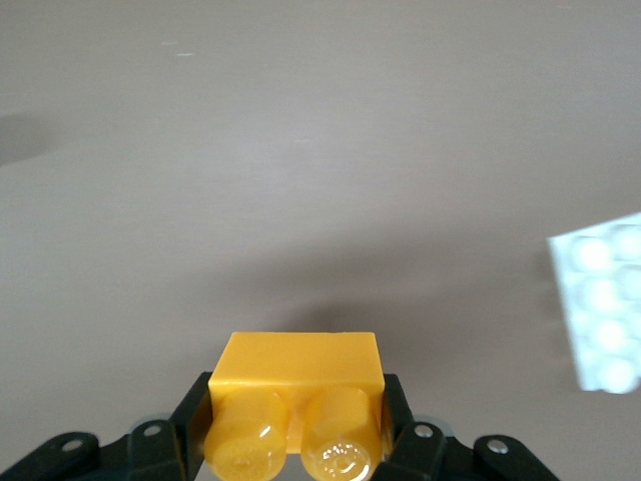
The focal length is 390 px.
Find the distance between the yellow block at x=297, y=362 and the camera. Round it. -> approximately 15 cm
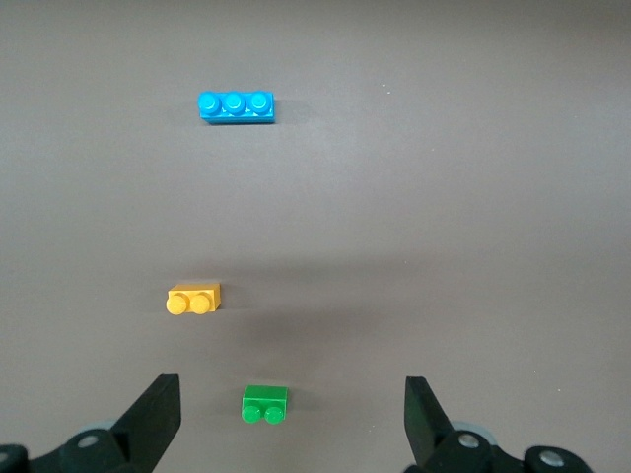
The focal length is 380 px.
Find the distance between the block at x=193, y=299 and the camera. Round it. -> approximately 51 cm
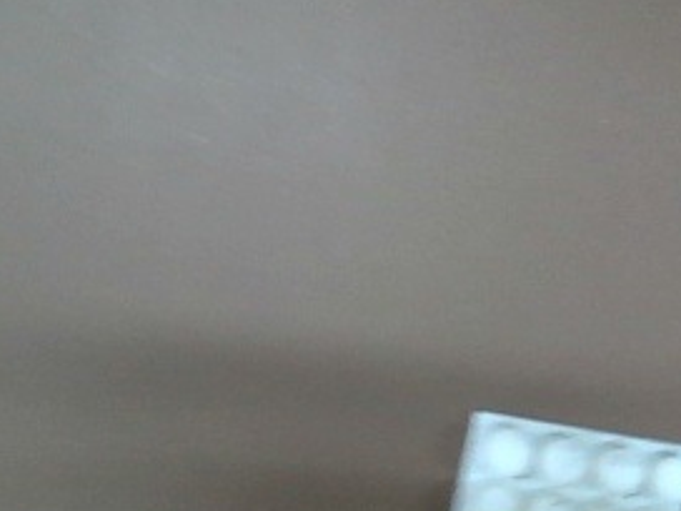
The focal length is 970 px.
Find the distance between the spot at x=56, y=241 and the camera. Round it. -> approximately 50 cm
